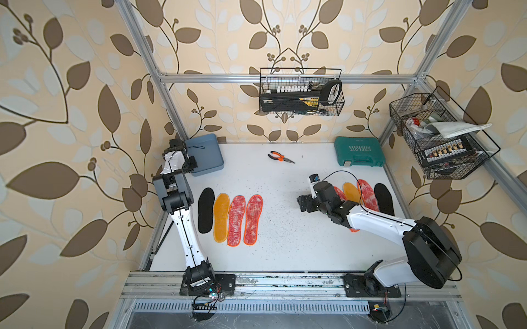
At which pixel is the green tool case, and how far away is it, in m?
(350, 151), 1.129 m
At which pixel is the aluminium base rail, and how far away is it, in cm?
(135, 285), 76.4 cm
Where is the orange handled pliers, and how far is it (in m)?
(281, 158), 1.143 m
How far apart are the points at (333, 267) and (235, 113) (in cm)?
87.4
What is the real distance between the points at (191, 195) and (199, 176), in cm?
40.4
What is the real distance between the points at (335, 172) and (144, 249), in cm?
87.8
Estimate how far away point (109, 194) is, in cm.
67.7
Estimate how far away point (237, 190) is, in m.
1.029
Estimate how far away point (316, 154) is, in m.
1.166
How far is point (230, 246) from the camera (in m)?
0.852
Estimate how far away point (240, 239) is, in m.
0.867
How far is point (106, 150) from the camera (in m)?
0.669
